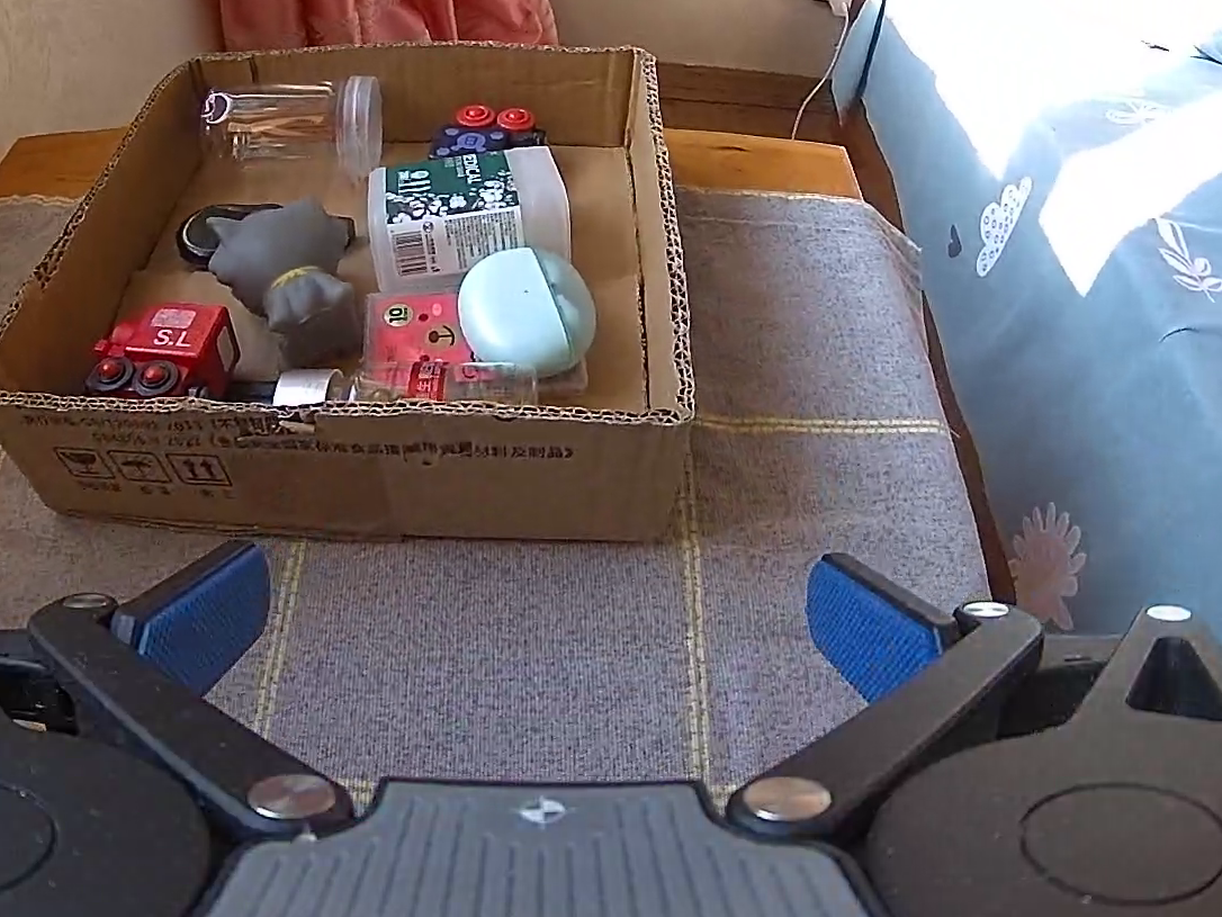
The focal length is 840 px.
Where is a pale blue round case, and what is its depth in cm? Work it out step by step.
Location: (527, 308)
Endpoints: (460, 325), (593, 303)
Apparent span = sqrt((593 - 460)^2 + (325 - 303)^2) = 135 px
Physical span ≈ 5.0 cm
Depth = focal length * physical span / apparent span = 840 * 5.0 / 135 = 31.1 cm
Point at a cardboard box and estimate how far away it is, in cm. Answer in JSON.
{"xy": [368, 473], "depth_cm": 26.4}
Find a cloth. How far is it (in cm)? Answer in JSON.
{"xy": [523, 656], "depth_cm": 27.4}
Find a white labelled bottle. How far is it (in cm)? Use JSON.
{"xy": [468, 217], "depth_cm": 33.1}
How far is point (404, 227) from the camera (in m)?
0.330
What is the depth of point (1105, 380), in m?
0.614
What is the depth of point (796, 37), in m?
1.425
